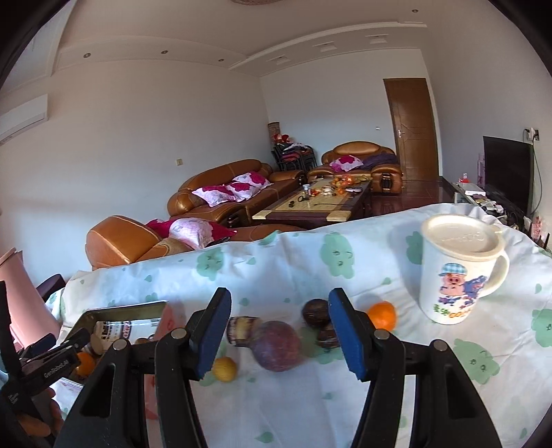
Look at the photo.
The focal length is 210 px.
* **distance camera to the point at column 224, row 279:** 27 cm
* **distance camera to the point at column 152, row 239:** 110 cm
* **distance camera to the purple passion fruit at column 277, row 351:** 16 cm
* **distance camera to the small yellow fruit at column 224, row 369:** 17 cm
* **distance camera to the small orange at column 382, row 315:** 18 cm
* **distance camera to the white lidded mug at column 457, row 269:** 14 cm
